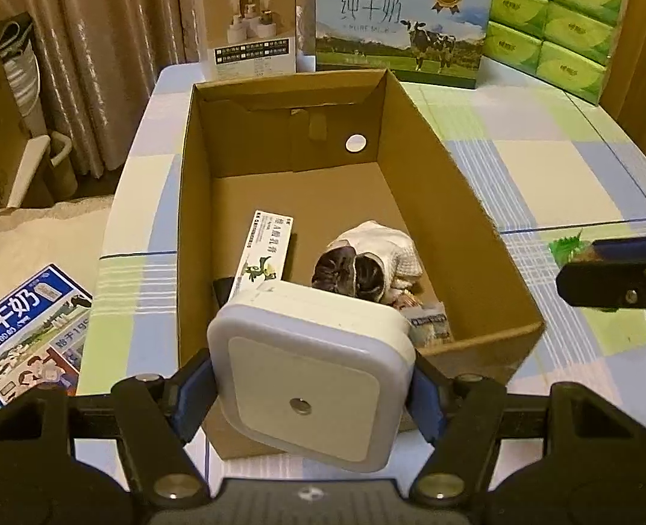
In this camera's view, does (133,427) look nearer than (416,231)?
Yes

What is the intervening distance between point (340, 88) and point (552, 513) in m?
0.461

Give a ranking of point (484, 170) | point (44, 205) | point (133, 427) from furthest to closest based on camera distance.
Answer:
point (44, 205) → point (484, 170) → point (133, 427)

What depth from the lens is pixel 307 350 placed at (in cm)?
11.9

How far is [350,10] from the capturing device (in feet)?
1.992

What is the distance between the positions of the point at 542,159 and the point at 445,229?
30.8cm

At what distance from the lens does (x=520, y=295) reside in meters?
0.265

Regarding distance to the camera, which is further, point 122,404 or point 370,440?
point 370,440

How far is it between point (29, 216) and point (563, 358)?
1.036 m

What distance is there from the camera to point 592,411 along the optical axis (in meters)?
0.079

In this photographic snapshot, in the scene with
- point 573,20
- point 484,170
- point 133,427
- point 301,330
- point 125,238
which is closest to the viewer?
point 133,427

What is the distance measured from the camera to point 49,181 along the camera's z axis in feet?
4.139

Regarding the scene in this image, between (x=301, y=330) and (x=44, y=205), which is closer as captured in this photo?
(x=301, y=330)

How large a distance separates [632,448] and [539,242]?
0.454m

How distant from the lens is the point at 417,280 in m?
0.419

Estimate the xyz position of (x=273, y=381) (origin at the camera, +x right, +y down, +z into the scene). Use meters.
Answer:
(-0.014, 0.035, 0.129)

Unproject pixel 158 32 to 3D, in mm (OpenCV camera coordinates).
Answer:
(-585, -820, 1383)

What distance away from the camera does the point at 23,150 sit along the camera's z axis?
113.4cm

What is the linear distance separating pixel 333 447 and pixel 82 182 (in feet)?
6.087

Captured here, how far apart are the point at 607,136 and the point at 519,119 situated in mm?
169

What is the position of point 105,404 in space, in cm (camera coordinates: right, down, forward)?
(-4.8, 3.2, 8.8)

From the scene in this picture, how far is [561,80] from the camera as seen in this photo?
70.0 centimetres

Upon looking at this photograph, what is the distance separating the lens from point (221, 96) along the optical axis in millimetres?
439
